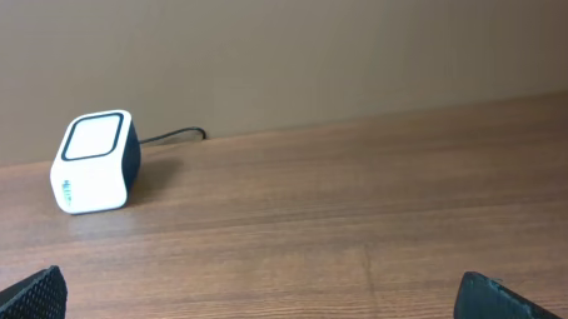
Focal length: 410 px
Q: depth from camera for pixel (518,263)
A: 34 cm
B: 17 cm
A: A
Q: Out of pixel (232,183) and pixel (264,78), which one is the farther away?
A: pixel (232,183)
B: pixel (264,78)
A: B
Q: In this picture, how far from the camera is pixel (377,105)?
A: 30 cm
B: 63 cm
C: 15 cm
A: B
